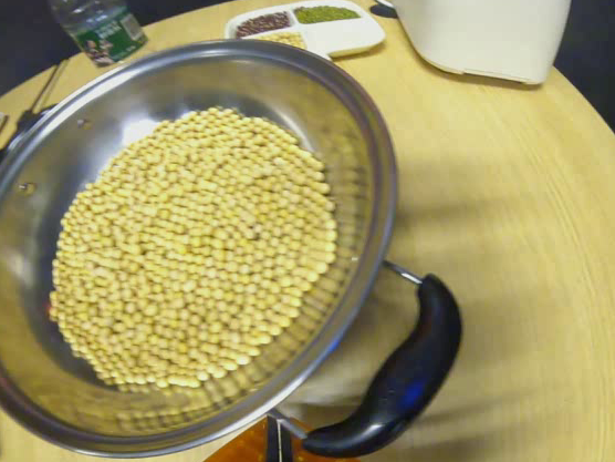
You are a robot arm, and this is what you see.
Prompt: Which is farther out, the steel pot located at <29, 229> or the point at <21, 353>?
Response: steel pot located at <29, 229>

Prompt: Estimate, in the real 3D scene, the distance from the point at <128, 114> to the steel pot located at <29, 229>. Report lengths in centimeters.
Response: 12.4

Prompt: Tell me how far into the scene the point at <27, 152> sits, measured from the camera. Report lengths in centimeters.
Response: 19.9

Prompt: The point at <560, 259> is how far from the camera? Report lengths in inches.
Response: 6.9

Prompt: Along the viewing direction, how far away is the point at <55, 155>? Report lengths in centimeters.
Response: 21.3

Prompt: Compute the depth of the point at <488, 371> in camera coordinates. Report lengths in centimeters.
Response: 15.4

